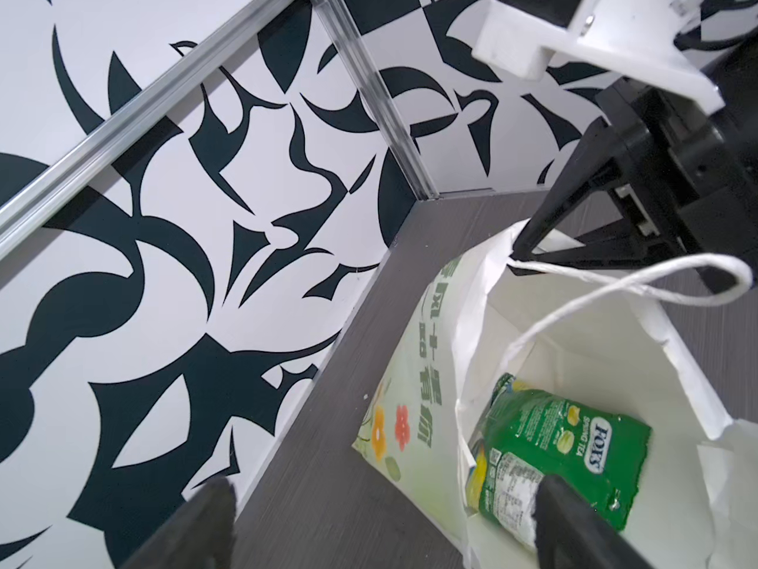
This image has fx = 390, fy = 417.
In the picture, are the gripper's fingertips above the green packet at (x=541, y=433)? no
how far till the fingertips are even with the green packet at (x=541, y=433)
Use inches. 6.0 inches
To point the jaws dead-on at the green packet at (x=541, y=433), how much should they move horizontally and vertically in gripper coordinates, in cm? right: 12.3 centimetres / down: 14.6 centimetres
